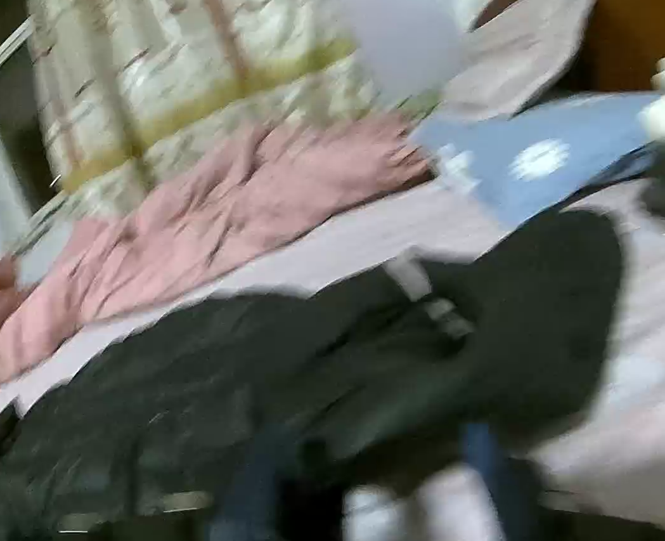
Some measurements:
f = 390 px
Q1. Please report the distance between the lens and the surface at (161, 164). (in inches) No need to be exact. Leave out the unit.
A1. 51

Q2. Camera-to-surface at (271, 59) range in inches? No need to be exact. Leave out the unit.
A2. 46

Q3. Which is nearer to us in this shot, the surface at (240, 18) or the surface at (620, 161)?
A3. surface at (620, 161)

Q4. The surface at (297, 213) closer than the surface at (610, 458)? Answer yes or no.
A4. No

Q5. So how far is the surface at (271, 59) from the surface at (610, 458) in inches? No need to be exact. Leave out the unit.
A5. 53

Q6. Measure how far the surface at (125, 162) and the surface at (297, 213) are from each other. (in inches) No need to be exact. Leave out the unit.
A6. 37

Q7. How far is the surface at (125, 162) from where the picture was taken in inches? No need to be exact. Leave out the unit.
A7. 48

